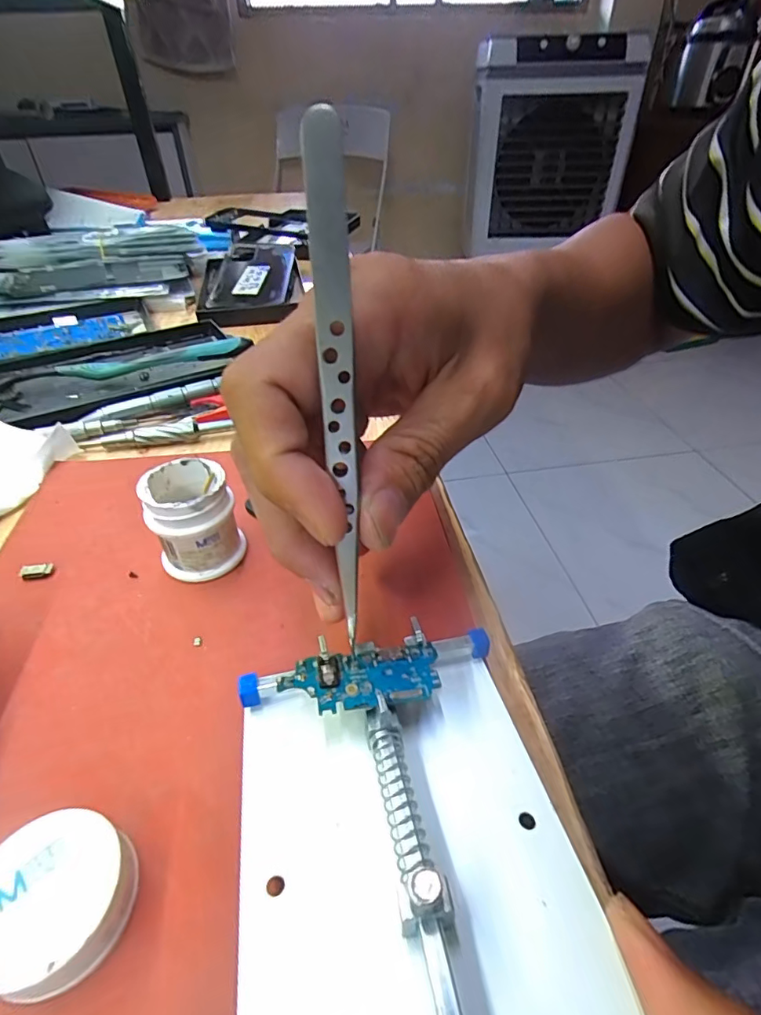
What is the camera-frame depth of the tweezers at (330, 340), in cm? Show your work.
Edge pixels: (316, 103), (354, 645)
Actual size across the line of sight ≈ 13.9 cm
Size in pixels = √((354 − 316)² + (645 − 103)²) = 543 px
Focal length ≈ 500 px
Depth = focal length × actual size ÷ size in pixels = 500 × 13.9 ÷ 543 = 12.8 cm
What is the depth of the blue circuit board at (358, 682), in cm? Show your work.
Edge pixels: (276, 689), (437, 670)
Actual size across the line of sight ≈ 4.9 cm
Size in pixels = √((437 − 276)² + (689 − 670)²) = 162 px
Depth = focal length × actual size ÷ size in pixels = 500 × 4.9 ÷ 162 = 15.1 cm
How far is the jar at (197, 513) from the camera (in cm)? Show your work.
Edge pixels: (172, 459), (212, 580)
Actual size across the line of sight ≈ 5.2 cm
Size in pixels = √((212 − 172)² + (580 − 459)²) = 127 px
Depth = focal length × actual size ÷ size in pixels = 500 × 5.2 ÷ 127 = 20.5 cm
